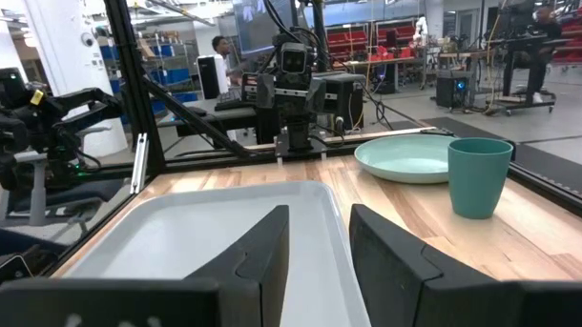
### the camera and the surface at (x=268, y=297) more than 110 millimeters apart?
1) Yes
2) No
2)

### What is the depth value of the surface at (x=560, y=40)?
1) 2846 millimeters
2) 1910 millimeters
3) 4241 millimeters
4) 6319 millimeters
3)

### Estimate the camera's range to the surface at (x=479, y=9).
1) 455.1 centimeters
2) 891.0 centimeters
1)

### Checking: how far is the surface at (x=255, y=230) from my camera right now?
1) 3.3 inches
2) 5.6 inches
1)

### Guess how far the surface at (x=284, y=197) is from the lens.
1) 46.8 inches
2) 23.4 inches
2)

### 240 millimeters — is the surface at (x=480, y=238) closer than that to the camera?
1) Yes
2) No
2)

